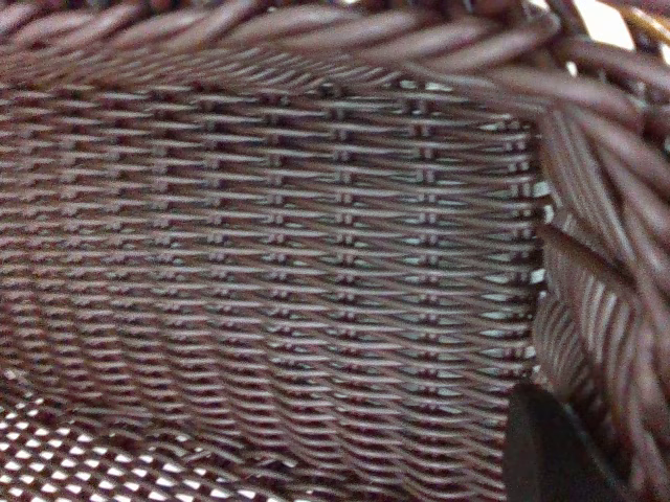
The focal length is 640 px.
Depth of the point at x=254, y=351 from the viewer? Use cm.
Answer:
21.9 cm.
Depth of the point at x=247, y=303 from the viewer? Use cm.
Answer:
21.6 cm.
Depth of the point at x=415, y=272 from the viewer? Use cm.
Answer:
18.8 cm.
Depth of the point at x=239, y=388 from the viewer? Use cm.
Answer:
22.6 cm.
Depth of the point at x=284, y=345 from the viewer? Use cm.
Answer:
21.4 cm.
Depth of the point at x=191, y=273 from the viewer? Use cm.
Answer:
22.1 cm.
